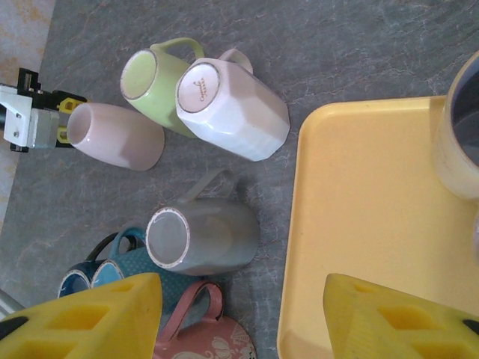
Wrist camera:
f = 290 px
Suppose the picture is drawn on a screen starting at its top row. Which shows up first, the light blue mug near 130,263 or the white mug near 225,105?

the white mug

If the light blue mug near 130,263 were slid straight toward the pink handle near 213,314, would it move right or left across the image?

right

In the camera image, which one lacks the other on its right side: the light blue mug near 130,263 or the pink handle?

the pink handle

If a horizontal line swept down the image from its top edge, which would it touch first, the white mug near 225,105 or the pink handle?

the white mug

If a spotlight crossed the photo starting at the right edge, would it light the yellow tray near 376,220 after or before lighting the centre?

before

